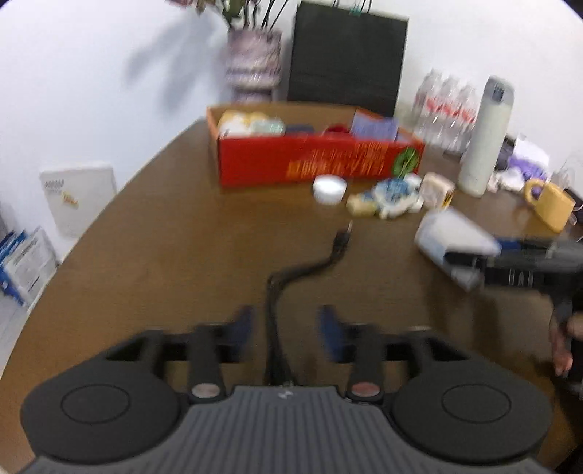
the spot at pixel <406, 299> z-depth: 8.5 in
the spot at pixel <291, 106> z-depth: 19.6 in
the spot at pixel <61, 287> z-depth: 7.3 in
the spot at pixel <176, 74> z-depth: 23.4 in
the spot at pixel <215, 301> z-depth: 7.9 in
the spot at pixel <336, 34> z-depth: 18.1 in
